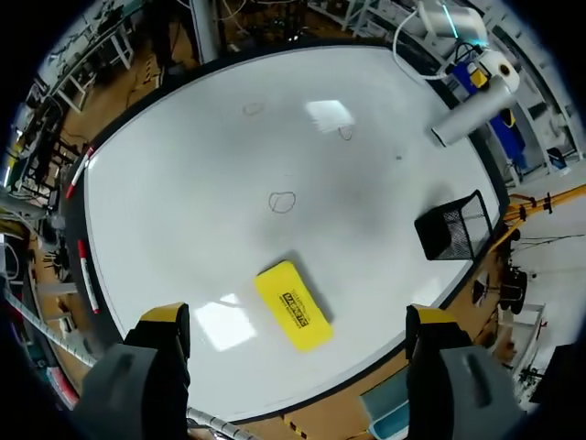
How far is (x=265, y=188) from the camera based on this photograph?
0.25 metres

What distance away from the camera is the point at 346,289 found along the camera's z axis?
23.6cm

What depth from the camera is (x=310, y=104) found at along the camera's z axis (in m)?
0.28

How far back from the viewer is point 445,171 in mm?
290

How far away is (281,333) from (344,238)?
148 millimetres

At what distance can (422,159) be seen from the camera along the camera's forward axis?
0.28 metres

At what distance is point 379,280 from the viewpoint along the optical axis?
0.24 m

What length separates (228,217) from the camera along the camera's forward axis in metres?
0.23

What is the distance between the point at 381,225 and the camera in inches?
10.03

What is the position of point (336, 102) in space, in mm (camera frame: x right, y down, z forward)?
(67, -212, 283)

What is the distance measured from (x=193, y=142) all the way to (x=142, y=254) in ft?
0.61

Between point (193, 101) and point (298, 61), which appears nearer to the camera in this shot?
point (193, 101)

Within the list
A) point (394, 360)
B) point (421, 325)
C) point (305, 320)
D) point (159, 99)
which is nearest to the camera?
point (421, 325)

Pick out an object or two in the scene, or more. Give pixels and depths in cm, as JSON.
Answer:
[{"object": "eraser", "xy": [292, 306], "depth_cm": 20.1}]

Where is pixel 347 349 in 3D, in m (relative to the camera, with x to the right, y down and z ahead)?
(0.069, 0.174, 0.222)

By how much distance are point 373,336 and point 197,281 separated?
25.4cm

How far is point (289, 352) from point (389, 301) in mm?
156
